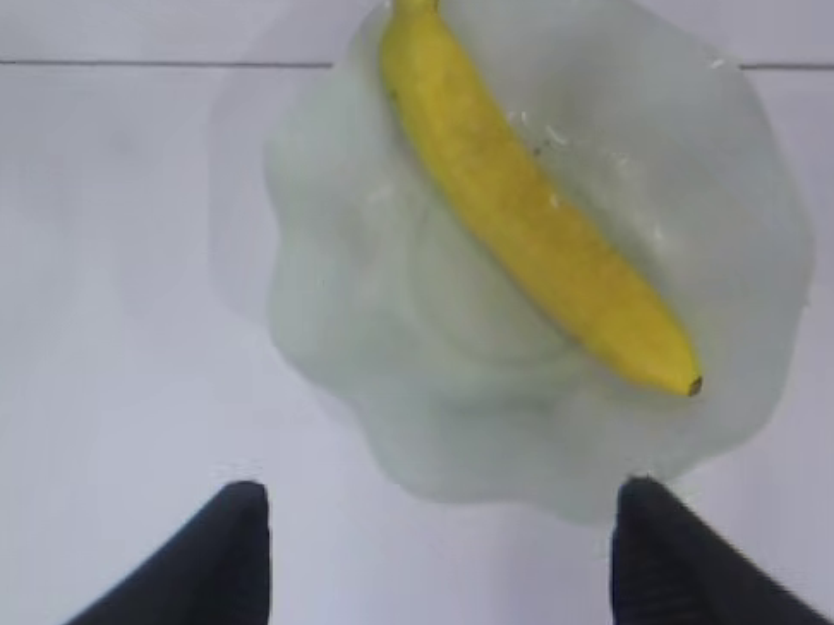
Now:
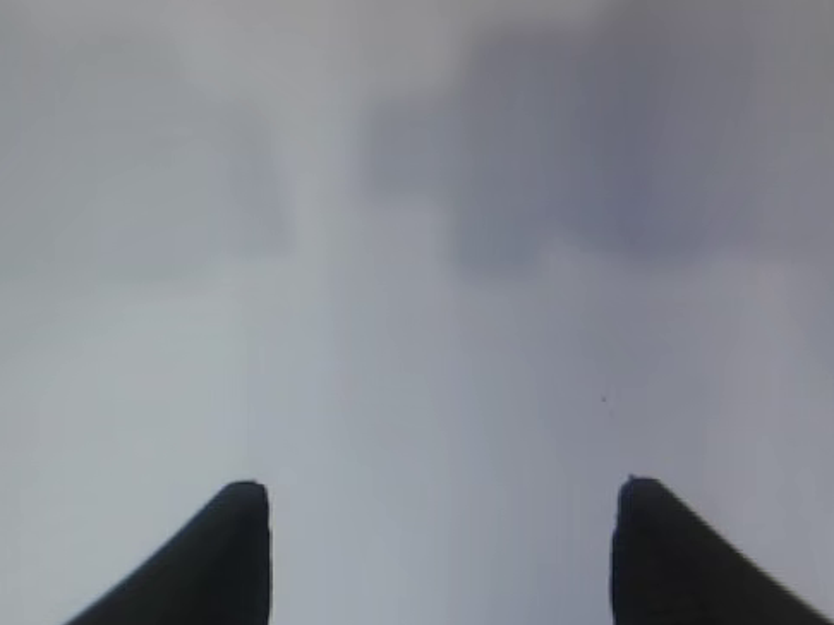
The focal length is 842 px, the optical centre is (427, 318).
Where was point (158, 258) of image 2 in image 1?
out of view
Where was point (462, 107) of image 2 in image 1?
out of view
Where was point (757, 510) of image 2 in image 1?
out of view
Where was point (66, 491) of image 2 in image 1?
out of view
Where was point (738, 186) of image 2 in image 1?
out of view
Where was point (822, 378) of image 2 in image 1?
out of view
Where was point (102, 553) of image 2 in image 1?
out of view
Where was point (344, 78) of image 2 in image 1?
out of view
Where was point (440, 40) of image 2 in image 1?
out of view
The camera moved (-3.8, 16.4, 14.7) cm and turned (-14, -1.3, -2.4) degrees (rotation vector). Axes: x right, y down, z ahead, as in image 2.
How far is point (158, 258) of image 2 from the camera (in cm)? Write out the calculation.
Match in image 1: out of view, so can't triangulate
Estimated depth ≈ 21.7 cm
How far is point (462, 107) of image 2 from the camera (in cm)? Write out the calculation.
Match in image 1: out of view, so can't triangulate
Estimated depth ≈ 21.8 cm
